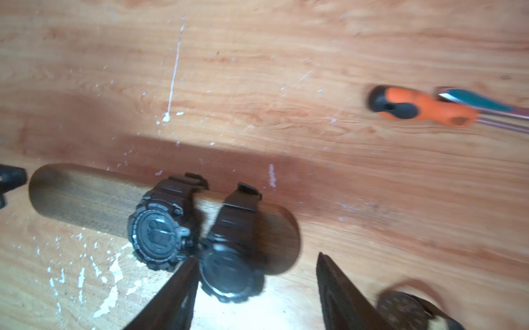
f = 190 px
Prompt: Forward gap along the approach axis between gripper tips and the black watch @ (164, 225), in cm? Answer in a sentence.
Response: Along the tool axis, the black watch @ (164, 225) sits beyond the tool tip by 4.0 cm.

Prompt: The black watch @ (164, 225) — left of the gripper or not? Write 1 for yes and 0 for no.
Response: 1

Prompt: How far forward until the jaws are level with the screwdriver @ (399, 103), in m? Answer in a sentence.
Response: Depth-wise, along the approach, the screwdriver @ (399, 103) lies in front of the fingers by 0.149 m.

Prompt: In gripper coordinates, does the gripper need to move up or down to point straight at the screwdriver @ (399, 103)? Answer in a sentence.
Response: In the gripper frame, pointing straight at the screwdriver @ (399, 103) requires the gripper to move up.

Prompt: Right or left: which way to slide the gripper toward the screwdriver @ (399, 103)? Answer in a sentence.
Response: The lateral correction needed for the screwdriver @ (399, 103) is to the right.

